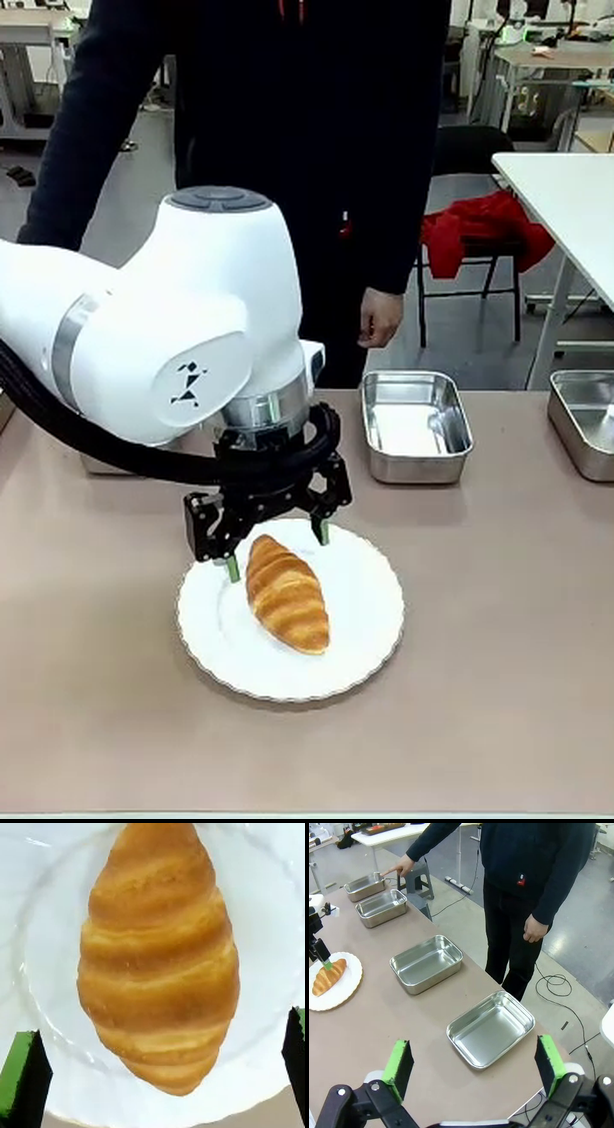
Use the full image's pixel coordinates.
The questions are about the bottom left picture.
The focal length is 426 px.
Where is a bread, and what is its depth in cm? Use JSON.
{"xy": [157, 949], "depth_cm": 15.8}
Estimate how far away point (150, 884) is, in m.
0.16
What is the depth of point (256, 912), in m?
0.19
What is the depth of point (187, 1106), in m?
0.24
